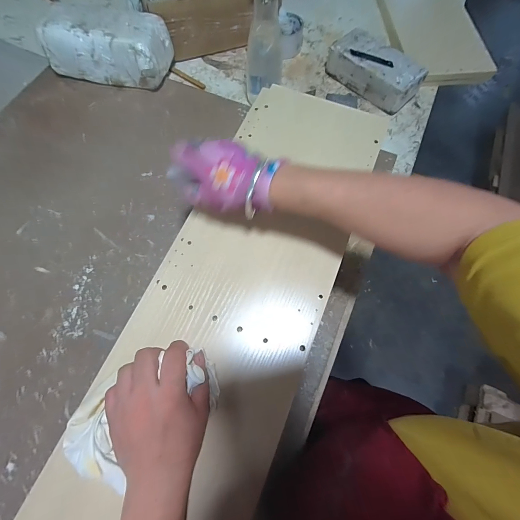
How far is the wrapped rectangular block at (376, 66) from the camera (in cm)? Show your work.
Opposite edges: (332, 43), (414, 96)
Physical span ≈ 22.6 cm
Apparent span = √((414 − 332)² + (96 − 43)²) = 98 px
Focal length ≈ 270 px
Distance from the camera = focal length × physical span ÷ apparent span = 270 × 22.6 ÷ 98 = 62.3 cm
